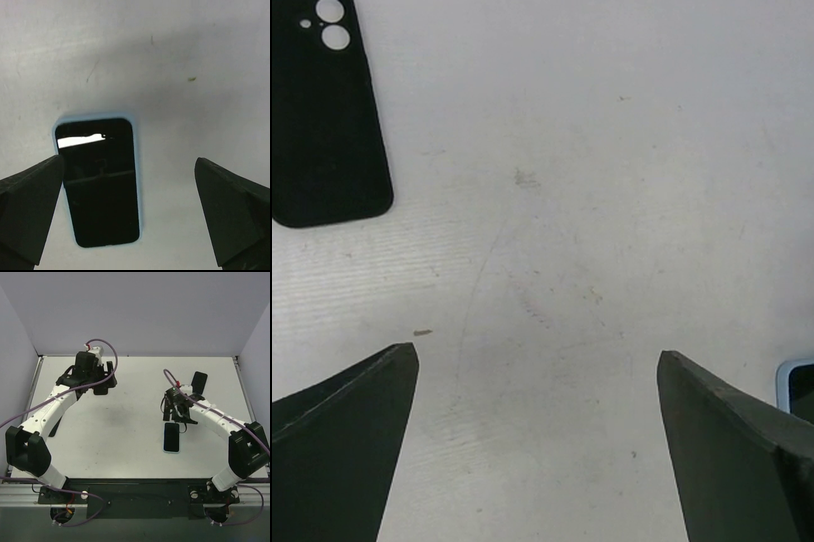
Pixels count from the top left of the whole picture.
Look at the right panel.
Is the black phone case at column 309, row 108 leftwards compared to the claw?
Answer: Yes
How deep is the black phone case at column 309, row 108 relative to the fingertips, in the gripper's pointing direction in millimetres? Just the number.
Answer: 210
